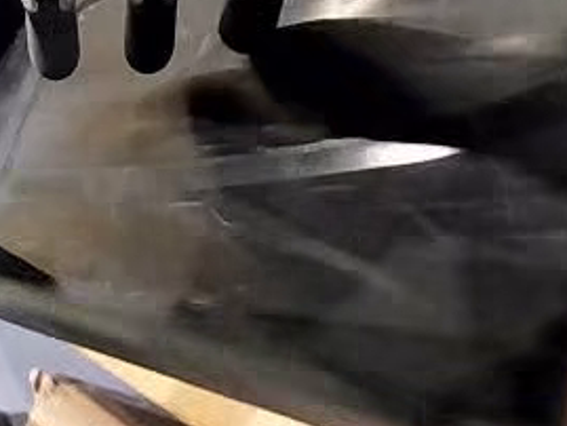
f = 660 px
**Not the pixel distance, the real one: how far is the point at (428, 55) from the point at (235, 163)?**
about 5 centimetres

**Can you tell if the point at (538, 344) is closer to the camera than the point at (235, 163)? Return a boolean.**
true

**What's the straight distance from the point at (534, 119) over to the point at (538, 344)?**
about 4 centimetres

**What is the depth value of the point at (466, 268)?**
about 12 centimetres

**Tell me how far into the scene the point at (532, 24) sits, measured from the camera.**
about 13 centimetres

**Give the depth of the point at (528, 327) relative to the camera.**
about 12 centimetres

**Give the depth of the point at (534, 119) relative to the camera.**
about 13 centimetres

